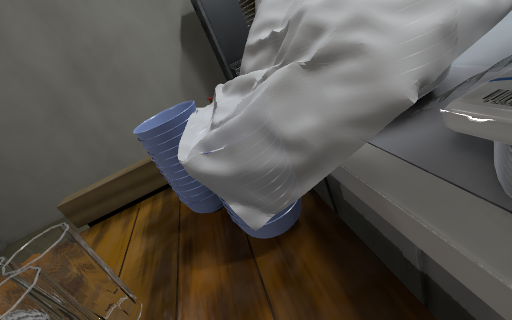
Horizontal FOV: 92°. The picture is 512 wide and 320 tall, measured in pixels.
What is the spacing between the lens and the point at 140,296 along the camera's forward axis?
383 mm

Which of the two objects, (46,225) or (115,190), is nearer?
(115,190)

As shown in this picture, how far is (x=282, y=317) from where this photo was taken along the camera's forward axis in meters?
0.274

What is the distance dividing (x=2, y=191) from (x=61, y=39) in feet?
5.634

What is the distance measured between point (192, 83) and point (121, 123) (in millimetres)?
867

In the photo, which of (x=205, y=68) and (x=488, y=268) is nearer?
(x=488, y=268)

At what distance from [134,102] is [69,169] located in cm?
103.1

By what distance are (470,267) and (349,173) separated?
14.8 centimetres

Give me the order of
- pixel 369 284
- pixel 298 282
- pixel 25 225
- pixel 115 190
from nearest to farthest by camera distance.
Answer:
pixel 369 284, pixel 298 282, pixel 115 190, pixel 25 225

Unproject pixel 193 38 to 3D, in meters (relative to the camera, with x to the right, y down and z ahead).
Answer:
(-0.633, -1.230, 2.513)

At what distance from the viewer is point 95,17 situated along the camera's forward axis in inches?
88.66

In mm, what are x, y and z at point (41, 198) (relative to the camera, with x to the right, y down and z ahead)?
(-2357, 423, 2729)

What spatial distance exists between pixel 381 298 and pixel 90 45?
2924 millimetres

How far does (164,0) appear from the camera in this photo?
2.333 metres

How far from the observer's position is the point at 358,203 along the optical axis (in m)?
0.445

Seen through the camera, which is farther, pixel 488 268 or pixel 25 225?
pixel 25 225

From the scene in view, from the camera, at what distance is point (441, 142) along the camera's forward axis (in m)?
0.288

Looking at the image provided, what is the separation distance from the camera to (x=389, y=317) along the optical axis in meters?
0.236

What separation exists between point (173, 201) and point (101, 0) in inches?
99.16

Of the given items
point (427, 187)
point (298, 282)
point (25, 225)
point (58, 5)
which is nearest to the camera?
point (427, 187)

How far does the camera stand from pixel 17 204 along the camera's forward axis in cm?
269.0

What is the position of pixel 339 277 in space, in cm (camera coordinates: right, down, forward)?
(9.6, 13.6, 28.7)

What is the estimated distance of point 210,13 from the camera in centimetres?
225.4
